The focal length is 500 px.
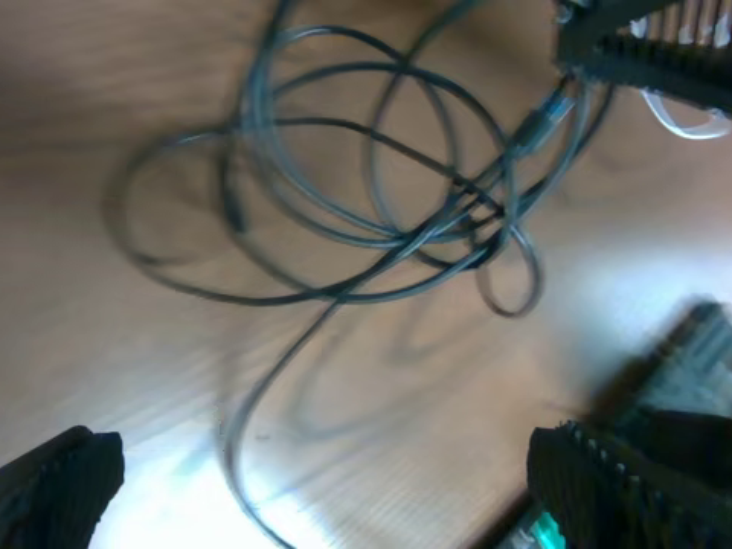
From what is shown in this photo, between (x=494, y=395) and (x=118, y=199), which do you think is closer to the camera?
(x=118, y=199)

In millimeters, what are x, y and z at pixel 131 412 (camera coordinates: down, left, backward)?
(83, 141, -286)

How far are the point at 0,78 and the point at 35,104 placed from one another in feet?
0.08

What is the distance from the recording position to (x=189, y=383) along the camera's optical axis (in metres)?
0.30

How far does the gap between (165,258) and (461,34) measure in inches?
13.12

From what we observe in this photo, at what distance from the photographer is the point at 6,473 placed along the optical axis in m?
0.07

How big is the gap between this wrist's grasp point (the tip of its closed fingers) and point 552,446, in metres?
0.04

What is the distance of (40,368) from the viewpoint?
266mm

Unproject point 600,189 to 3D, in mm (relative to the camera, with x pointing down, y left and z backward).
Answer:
(-85, -234, -517)

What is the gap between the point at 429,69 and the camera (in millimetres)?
432

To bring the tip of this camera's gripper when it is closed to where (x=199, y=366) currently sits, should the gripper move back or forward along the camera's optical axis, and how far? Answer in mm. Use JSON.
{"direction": "forward", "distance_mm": 214}

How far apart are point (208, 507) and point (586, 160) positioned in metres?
0.46

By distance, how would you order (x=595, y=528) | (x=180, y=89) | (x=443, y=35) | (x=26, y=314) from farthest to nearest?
(x=443, y=35), (x=180, y=89), (x=26, y=314), (x=595, y=528)

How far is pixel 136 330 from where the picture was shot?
29.3cm

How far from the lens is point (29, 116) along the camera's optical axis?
0.28 metres

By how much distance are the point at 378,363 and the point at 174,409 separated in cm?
14.8

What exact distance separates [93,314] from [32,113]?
0.417 ft

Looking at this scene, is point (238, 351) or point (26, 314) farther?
point (238, 351)

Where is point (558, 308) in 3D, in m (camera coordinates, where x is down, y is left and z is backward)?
(0.031, -0.174, -0.467)

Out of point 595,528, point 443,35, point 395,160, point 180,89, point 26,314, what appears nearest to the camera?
point 595,528

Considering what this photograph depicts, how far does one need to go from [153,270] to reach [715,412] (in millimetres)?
547

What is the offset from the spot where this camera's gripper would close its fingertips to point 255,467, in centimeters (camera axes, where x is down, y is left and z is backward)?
(9.2, 6.4, -22.3)

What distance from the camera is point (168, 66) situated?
0.32 m

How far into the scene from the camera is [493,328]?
0.43m

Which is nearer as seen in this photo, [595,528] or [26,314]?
[595,528]

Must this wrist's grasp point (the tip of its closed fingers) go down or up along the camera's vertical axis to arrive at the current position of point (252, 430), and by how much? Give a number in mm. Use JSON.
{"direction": "down", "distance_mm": 69}

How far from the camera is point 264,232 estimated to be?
1.120 feet
